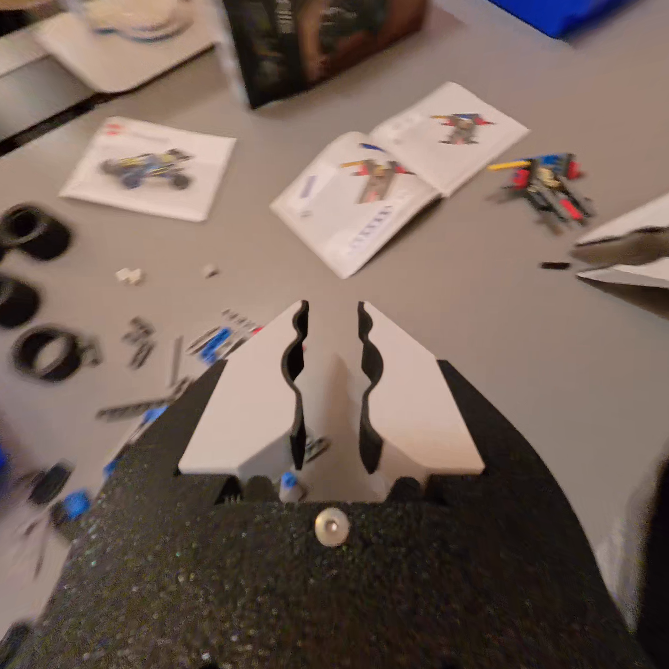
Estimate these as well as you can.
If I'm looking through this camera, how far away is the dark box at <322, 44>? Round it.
0.28 m.
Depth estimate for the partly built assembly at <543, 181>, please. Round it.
0.26 m.
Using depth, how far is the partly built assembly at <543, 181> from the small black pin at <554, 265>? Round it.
0.08 m.
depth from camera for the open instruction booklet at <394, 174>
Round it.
0.25 m.
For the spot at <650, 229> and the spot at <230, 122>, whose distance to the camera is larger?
The spot at <230, 122>.
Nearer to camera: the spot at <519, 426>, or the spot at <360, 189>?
The spot at <519, 426>.
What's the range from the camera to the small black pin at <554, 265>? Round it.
0.25 m.
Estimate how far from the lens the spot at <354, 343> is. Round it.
0.22 m.
